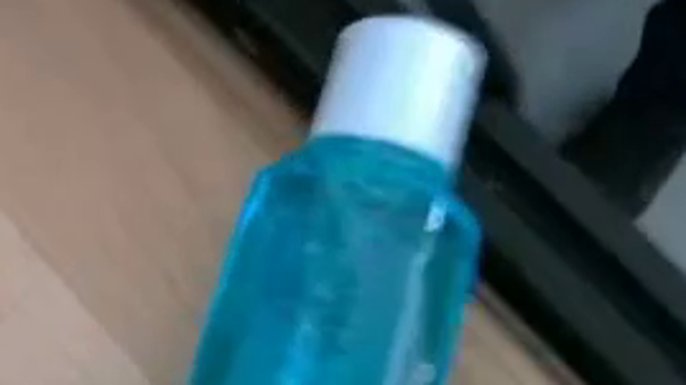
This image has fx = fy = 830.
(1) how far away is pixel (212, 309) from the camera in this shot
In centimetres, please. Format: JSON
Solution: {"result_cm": 13.2}
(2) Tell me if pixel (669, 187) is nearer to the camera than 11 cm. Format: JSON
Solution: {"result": false}
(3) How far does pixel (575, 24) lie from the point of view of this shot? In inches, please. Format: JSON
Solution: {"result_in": 6.3}
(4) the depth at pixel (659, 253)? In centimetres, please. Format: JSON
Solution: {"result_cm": 14.8}
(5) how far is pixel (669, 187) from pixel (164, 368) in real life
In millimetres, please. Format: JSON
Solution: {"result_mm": 90}
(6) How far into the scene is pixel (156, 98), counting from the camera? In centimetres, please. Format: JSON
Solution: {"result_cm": 15.3}
